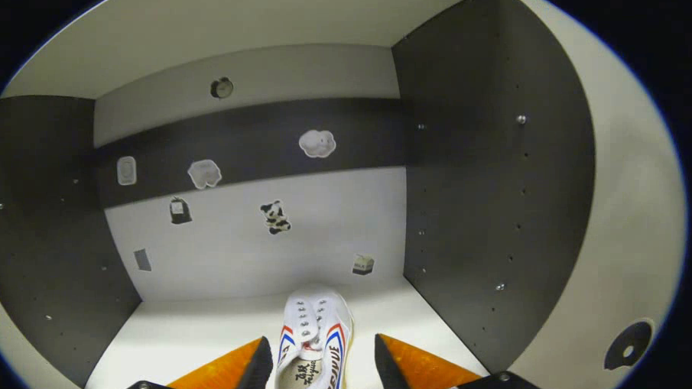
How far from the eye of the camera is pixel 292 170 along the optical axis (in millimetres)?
339

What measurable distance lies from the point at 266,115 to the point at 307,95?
65mm

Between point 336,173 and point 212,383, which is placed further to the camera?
point 336,173

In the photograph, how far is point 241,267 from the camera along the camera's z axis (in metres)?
0.358

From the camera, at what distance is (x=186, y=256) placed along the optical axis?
0.328 m

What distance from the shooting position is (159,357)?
0.202 metres

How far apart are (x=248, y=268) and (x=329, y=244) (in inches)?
5.65

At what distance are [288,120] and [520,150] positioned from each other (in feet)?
0.917

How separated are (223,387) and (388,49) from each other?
44.5cm

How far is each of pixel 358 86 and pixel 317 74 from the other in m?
0.061

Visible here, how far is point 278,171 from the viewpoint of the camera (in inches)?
13.16

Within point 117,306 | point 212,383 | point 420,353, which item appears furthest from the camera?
point 117,306

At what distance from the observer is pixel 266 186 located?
33.5 cm

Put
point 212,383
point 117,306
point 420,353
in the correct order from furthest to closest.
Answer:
point 117,306, point 420,353, point 212,383

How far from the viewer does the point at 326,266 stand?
0.399 metres

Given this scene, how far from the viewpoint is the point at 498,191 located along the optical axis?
0.186 meters

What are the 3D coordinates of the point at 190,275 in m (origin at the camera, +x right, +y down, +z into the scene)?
(-0.268, 0.152, 0.338)

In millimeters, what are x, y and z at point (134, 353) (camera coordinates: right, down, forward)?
(-330, 271, 189)

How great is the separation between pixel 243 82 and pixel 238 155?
122 mm

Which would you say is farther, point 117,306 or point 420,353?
point 117,306

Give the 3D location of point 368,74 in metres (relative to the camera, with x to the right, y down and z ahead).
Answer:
(0.039, -0.205, 0.325)

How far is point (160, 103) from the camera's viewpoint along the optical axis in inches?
10.33

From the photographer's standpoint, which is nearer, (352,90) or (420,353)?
(420,353)
